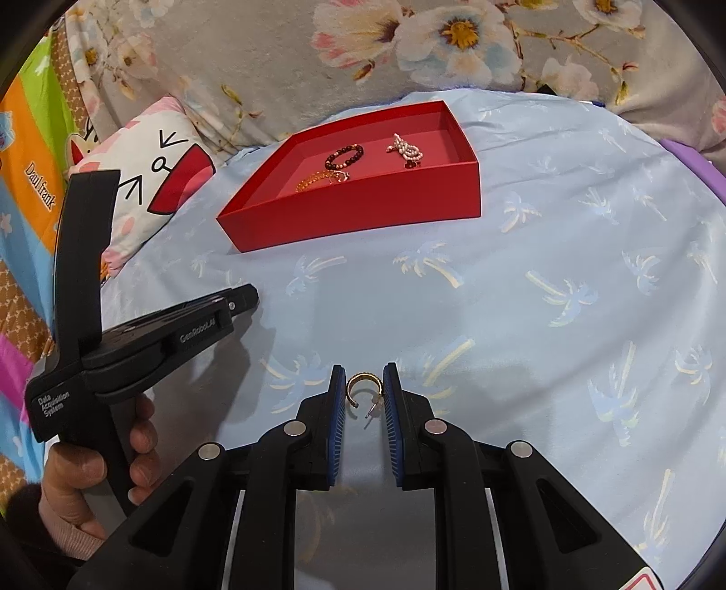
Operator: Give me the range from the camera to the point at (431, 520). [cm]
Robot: Close to 9.2 cm.
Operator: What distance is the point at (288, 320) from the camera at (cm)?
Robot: Estimated at 19.2 cm.
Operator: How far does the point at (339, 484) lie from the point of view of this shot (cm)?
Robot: Maybe 11.3 cm.
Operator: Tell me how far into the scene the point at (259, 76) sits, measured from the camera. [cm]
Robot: 40.3 cm from the camera.
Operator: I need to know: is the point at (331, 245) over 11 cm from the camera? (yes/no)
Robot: yes
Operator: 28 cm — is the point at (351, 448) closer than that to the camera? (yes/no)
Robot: yes
